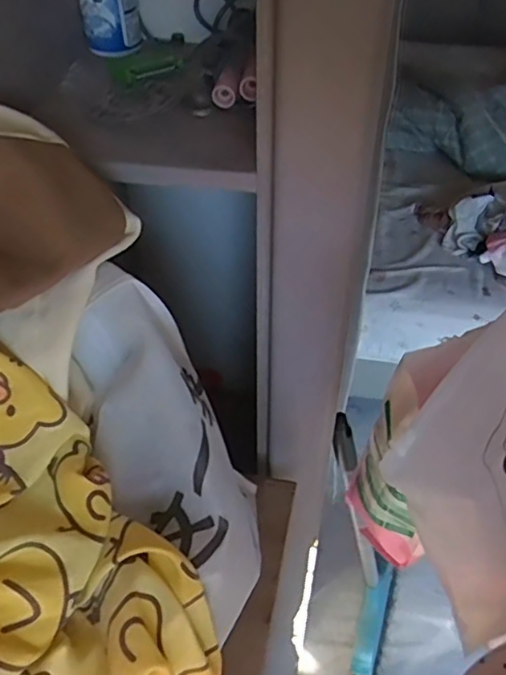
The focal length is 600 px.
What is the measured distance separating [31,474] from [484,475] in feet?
0.812

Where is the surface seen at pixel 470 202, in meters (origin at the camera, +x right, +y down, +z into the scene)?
(0.552, -0.343, 1.482)

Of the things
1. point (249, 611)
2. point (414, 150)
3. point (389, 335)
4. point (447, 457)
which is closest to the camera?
point (447, 457)

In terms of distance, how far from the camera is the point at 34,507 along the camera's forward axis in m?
0.348

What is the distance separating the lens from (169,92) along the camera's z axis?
48.3 cm

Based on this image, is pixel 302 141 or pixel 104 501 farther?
pixel 302 141

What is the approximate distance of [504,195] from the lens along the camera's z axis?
1.470 metres

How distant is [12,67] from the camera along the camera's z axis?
447 mm

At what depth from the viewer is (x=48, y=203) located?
357mm

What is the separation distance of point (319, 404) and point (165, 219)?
1.000 feet

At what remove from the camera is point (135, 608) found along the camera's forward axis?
1.022 ft

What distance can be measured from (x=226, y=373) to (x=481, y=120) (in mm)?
1225

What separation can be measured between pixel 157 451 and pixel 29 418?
7.6cm

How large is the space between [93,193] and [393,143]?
163.5 centimetres

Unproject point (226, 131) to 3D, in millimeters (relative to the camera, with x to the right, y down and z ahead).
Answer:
(-20, -160, 462)

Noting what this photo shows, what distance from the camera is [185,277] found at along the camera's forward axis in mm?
787

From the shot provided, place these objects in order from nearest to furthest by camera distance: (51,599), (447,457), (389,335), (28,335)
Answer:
(447,457)
(51,599)
(28,335)
(389,335)

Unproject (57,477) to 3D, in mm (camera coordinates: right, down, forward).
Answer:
(-109, 79, 350)

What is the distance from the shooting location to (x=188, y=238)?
72.7 centimetres

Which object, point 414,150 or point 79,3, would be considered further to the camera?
point 414,150

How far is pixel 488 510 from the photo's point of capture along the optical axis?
284 millimetres

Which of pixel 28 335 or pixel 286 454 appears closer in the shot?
pixel 28 335

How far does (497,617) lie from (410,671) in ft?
3.293
